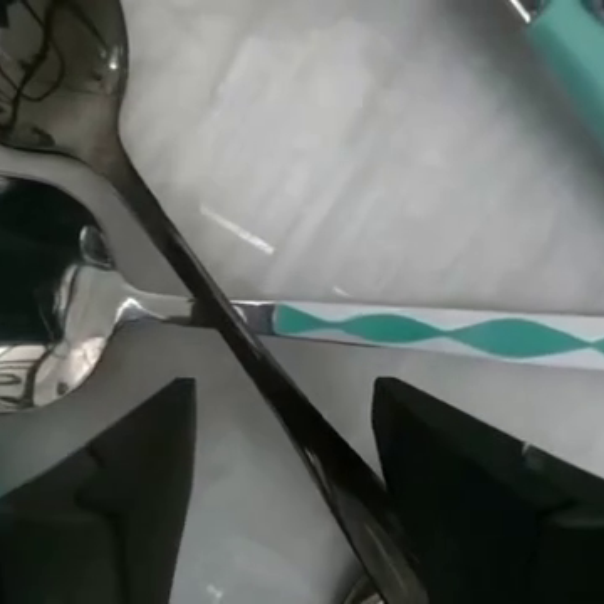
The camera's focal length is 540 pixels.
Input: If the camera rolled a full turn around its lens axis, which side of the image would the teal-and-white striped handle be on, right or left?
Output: Right
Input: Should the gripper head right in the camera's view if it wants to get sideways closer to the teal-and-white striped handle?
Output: Yes
